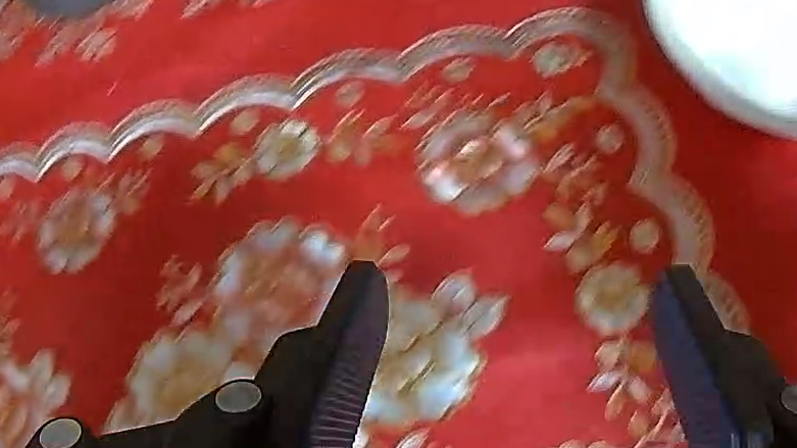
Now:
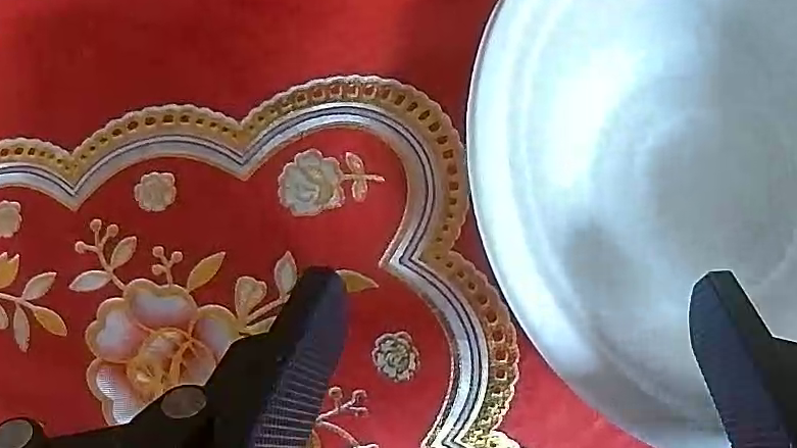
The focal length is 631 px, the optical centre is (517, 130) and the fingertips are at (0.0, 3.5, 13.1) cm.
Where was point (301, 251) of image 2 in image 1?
[554, 90]
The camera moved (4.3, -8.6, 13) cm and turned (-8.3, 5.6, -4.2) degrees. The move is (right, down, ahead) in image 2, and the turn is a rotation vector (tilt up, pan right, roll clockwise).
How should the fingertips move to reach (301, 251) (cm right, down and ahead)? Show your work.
Match in image 1: (554, 90)
Lens distortion: small
Without the rotation = (554, 90) rotated by (8.3, -5.6, 4.2) degrees = (499, -3)
Disparity in y = -3 - 251 = -254 px
Pixels from centre = -3 - 130 = -133 px
Depth = (focal length * move down - pixels from centre * move ahead) / disparity = (631 * (-8.6) - (-133) * 13) / (-254) = (-5426.6 - (-1729)) / (-254) = -3697.6 / (-254) = 14.6 cm
Right of the camera ~ -5.3 cm
Down from the camera ~ 3.0 cm
From the fingertips = (right, down, depth) - fingertips = (-5.3, 3.0, 14.6) - (0.0, 3.5, 13.1) = (-5.3, -0.5, 1.5) cm
Between the fingers? no
